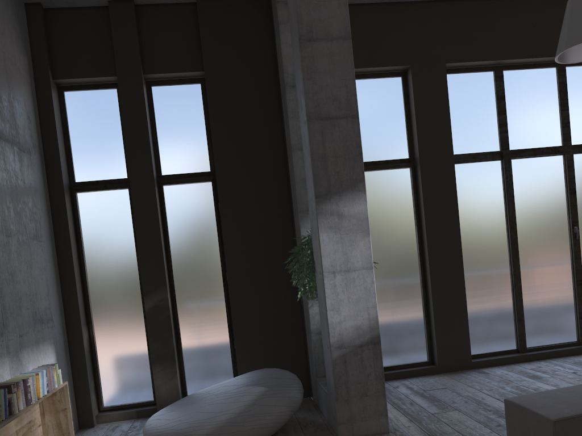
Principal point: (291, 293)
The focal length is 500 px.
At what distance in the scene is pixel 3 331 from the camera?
4.41 metres

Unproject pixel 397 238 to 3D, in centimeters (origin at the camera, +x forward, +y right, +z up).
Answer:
(706, 151, 78)

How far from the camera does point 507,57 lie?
6954 millimetres

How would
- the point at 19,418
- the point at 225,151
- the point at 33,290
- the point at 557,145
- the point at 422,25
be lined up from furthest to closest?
the point at 557,145
the point at 422,25
the point at 225,151
the point at 33,290
the point at 19,418

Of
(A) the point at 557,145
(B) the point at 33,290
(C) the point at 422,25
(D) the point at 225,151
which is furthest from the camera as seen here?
(A) the point at 557,145

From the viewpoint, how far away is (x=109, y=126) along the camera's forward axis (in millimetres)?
6348

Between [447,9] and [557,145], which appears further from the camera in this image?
[557,145]

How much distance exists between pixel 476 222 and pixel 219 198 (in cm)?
370

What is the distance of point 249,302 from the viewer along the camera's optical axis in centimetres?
633

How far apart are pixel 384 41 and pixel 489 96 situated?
1.74 m

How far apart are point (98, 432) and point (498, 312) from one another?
5.66m

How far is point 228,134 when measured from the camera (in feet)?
20.4

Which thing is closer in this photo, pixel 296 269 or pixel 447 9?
pixel 296 269

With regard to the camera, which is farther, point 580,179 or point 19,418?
point 580,179

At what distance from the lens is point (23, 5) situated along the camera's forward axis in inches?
230

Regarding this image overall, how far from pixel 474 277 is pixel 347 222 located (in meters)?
3.31

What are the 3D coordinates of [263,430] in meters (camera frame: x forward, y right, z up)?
(4.60, -0.25, -1.27)

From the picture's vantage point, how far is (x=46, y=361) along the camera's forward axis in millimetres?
5314

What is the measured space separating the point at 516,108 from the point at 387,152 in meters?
2.03

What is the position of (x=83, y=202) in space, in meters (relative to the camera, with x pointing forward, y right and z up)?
(6.34, -2.63, 1.15)

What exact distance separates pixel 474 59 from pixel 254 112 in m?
3.22

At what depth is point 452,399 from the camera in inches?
225

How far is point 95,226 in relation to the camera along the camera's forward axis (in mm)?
6368
